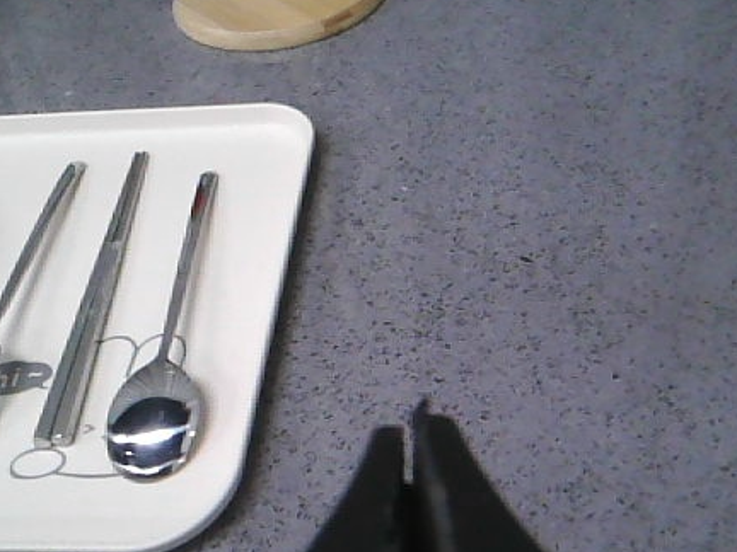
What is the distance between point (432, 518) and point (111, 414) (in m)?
0.273

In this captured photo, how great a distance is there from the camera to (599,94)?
18.12 inches

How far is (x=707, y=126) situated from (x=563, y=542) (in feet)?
0.805

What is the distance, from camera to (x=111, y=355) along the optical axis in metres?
0.373

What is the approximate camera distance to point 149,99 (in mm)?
511

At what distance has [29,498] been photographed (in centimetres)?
32.7

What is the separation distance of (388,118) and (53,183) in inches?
7.28

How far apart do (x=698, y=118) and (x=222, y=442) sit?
0.292 metres

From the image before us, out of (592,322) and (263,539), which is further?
(592,322)

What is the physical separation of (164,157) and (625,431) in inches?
11.23

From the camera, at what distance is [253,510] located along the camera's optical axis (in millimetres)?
313

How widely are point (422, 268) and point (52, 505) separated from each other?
0.588 ft

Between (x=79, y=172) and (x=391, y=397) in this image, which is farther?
(x=79, y=172)

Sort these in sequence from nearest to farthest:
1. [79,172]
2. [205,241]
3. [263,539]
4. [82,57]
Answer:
1. [263,539]
2. [205,241]
3. [79,172]
4. [82,57]

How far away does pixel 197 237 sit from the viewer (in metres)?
0.413

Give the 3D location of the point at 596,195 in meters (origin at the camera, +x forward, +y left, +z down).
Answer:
(0.404, -0.111, -0.039)

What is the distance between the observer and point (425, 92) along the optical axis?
482mm

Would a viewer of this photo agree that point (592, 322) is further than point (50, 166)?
No

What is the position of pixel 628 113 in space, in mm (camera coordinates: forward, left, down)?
(445, -140, -87)

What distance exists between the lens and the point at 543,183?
415 millimetres

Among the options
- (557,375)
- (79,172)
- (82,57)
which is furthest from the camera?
(82,57)

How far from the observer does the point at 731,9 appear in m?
0.502

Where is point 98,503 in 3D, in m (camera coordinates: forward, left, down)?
(0.322, 0.101, 0.085)
